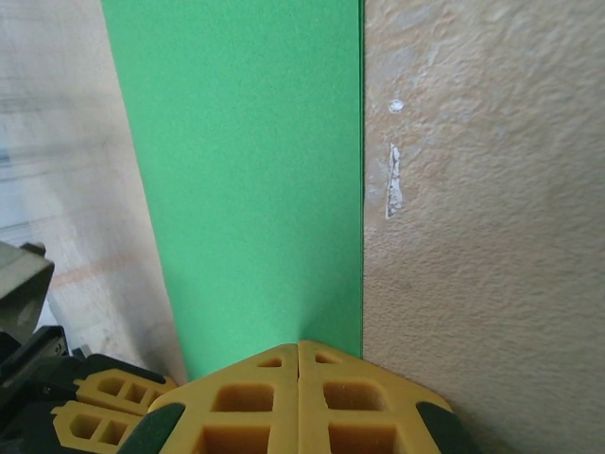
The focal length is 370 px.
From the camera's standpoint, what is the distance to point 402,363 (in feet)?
0.23

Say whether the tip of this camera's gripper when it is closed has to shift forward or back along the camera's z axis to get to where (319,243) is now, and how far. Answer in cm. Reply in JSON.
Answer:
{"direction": "back", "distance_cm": 1.7}

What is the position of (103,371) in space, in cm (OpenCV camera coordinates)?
(-9.3, 6.9, 17.5)

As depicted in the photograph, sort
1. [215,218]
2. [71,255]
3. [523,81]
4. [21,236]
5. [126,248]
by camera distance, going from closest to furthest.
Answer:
1. [523,81]
2. [215,218]
3. [126,248]
4. [71,255]
5. [21,236]

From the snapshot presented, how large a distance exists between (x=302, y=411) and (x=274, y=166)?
48 mm

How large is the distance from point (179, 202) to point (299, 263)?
0.06m

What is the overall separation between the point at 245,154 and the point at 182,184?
0.125ft

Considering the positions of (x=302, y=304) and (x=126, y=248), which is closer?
(x=302, y=304)

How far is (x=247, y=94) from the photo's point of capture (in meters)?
0.08

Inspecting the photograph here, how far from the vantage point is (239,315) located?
11.3 cm

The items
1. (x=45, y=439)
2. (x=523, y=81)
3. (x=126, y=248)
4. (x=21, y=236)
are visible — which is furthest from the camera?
(x=21, y=236)

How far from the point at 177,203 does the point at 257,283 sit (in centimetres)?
4.4

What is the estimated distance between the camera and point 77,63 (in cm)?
16.2

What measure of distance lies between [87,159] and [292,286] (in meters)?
0.16

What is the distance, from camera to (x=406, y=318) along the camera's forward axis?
0.217 ft

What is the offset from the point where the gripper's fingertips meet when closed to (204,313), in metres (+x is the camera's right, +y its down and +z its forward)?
(-0.035, -0.002, 0.039)

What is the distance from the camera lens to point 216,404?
66mm

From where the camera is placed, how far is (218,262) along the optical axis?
113mm

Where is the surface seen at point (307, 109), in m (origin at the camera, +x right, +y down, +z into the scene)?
(0.001, -0.021, 0.069)

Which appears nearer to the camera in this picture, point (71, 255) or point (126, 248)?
point (126, 248)

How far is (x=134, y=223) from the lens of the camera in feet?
0.54

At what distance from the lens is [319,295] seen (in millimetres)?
82

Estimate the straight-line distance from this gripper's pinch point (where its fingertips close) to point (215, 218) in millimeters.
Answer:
45

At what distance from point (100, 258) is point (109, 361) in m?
0.08

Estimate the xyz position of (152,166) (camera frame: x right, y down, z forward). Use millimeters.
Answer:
(-52, -20, 131)

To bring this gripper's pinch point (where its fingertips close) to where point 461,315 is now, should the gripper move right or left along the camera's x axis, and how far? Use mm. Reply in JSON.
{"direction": "right", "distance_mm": 25}
